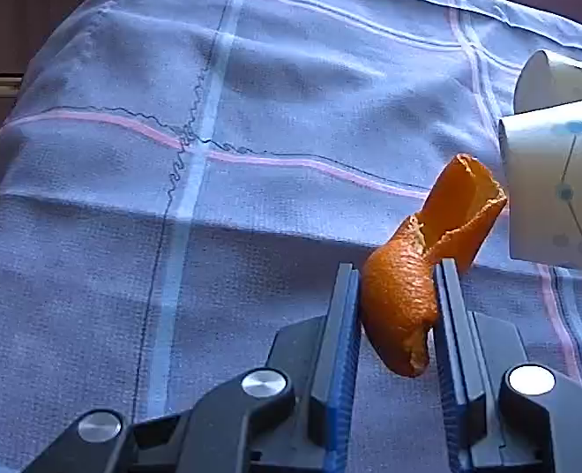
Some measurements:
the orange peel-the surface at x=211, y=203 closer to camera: the orange peel
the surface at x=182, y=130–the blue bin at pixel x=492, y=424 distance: can't see any blue bin
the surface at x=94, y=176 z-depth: 20.8 cm
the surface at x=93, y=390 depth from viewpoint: 15.9 cm
